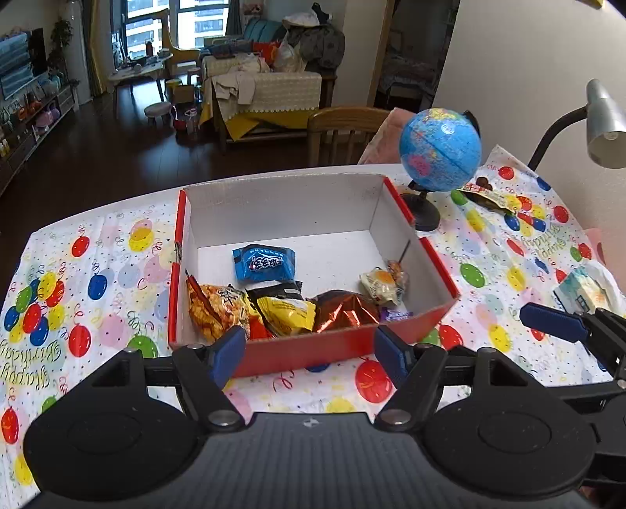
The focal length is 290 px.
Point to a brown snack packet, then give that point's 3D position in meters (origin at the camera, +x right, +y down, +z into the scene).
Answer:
(488, 195), at (0.388, -0.142, 0.540)

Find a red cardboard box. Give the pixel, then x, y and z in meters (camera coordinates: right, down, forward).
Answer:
(438, 269), at (0.137, 0.010, 0.294)

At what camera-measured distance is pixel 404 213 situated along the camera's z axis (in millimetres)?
347

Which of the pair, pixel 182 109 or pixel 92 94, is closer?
pixel 182 109

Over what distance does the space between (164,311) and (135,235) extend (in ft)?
0.52

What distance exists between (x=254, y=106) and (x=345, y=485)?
194.4 centimetres

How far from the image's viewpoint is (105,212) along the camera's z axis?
43.6cm

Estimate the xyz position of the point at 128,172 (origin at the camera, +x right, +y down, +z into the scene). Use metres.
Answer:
(-1.313, -0.640, 1.761)

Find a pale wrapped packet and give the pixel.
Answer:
(587, 292)

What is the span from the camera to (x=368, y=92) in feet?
6.28

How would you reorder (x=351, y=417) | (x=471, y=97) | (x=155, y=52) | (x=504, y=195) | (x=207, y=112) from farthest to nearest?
(x=155, y=52)
(x=207, y=112)
(x=471, y=97)
(x=504, y=195)
(x=351, y=417)

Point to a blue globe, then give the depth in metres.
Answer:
(439, 150), 0.359 metres

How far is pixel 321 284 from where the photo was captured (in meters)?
0.39

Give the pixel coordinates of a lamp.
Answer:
[604,125]

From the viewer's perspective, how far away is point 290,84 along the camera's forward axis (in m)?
1.60

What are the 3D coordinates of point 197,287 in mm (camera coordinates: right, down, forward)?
(-111, 27, 274)

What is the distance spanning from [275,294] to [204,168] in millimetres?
1762

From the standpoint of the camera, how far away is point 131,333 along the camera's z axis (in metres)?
0.30

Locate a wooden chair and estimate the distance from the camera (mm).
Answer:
[348, 119], 781 mm

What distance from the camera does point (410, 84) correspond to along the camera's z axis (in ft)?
9.14

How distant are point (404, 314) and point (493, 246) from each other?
252mm

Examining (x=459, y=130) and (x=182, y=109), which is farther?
(x=182, y=109)

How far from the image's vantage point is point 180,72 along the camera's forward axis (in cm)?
322.2
